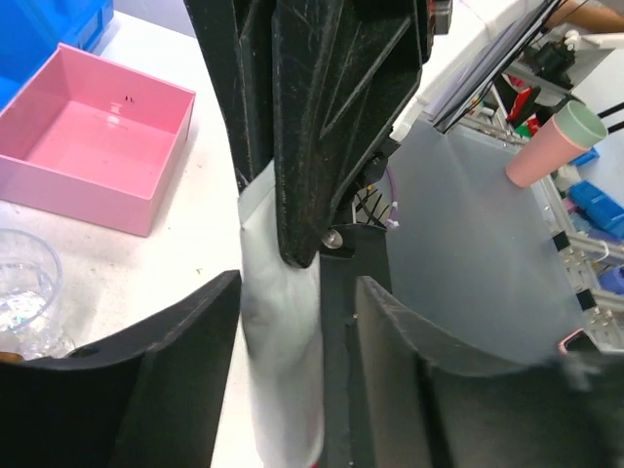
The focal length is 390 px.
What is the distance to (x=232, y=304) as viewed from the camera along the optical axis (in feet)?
0.477

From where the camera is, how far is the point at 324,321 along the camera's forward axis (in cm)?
44.2

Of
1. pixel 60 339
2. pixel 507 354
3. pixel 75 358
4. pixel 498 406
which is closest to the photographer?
pixel 498 406

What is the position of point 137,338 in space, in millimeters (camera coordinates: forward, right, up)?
(83, -37, -22)

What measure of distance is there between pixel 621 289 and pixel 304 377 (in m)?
0.803

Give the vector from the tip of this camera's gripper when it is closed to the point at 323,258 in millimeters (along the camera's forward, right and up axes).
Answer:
(338, 22, -9)

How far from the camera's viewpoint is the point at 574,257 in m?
0.700

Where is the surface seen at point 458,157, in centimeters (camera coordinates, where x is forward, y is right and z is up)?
(74.2, 28.9, 15.7)

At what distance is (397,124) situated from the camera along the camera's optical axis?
0.404m

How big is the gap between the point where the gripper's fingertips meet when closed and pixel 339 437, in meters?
0.294

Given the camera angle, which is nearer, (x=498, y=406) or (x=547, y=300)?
(x=498, y=406)

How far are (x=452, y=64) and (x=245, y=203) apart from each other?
0.358 meters

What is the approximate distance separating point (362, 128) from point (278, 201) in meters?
0.043

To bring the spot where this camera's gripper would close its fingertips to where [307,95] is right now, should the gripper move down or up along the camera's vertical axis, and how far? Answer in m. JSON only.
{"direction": "up", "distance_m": 0.051}

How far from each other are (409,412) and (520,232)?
70.8 centimetres

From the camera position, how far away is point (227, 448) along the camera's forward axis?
33.8 centimetres

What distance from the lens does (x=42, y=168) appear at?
0.332 metres

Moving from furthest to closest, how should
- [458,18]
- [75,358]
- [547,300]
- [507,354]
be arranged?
[547,300], [507,354], [458,18], [75,358]

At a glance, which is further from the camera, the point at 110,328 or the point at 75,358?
the point at 110,328

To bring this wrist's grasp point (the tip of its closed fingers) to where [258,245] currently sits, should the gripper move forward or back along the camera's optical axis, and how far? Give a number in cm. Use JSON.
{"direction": "back", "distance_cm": 4.6}

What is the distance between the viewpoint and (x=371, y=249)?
0.527 m

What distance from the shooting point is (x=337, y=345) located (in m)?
0.432

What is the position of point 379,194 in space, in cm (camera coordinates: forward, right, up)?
(58.7, 10.7, 6.7)

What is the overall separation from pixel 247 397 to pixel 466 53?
39.9 centimetres

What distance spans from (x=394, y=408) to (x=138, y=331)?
0.211 ft

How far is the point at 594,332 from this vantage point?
61.7 cm

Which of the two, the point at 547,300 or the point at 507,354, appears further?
the point at 547,300
